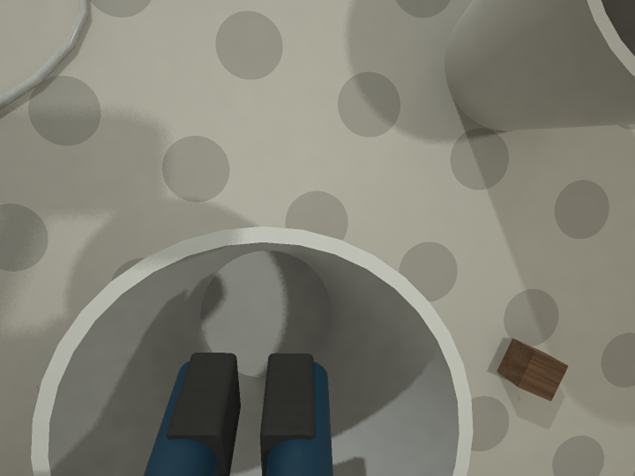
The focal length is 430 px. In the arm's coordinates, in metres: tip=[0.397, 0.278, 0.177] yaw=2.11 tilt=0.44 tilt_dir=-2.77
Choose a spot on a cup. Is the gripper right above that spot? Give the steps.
Cup: at (252, 318)
Going straight down, the gripper lands at: (261, 294)
Error right in the picture: about -0.003 m
Error up in the picture: about -0.010 m
Picture right, in the arm's axes = (cos(yaw), sin(yaw)) = (cos(2.11), sin(2.11)) = (-0.513, 0.858)
Picture up, in the arm's axes = (-sin(yaw), cos(yaw)) = (-0.858, -0.513)
Move = error right * picture right + error up * picture up = -0.003 * (-0.513, 0.858) + (-0.010) * (-0.858, -0.513) = (0.010, 0.003) m
Target = tip + move = (0.397, 0.278) + (0.010, 0.003) = (0.407, 0.281) m
Length of the move = sqrt(0.010^2 + 0.003^2) = 0.010 m
Lined up (within 0.02 m)? 0.010 < 0.02, so yes
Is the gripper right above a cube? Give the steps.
Cube: at (532, 369)
Going straight down, the gripper lands at: (261, 294)
Error right in the picture: about 0.114 m
Error up in the picture: about -0.030 m
Picture right, in the arm's axes = (cos(yaw), sin(yaw)) = (cos(2.11), sin(2.11)) = (-0.513, 0.858)
Picture up, in the arm's axes = (-sin(yaw), cos(yaw)) = (-0.858, -0.513)
Move = error right * picture right + error up * picture up = 0.114 * (-0.513, 0.858) + (-0.030) * (-0.858, -0.513) = (-0.033, 0.113) m
Target = tip + move = (0.397, 0.278) + (-0.033, 0.113) = (0.364, 0.391) m
Length of the move = sqrt((-0.033)^2 + 0.113^2) = 0.118 m
Lined up (within 0.02 m)? 0.118 >= 0.02, so no
